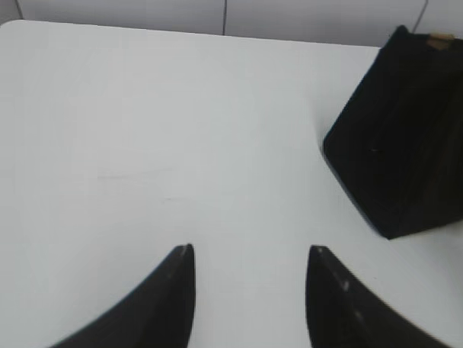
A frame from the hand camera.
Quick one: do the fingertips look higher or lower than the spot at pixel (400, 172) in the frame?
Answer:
lower
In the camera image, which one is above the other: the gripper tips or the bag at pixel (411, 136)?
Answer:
the bag at pixel (411, 136)
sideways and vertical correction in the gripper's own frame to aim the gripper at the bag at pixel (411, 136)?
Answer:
right: 15.6 centimeters; down: 2.3 centimeters
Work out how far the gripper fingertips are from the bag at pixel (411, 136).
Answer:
approx. 29.8 centimeters
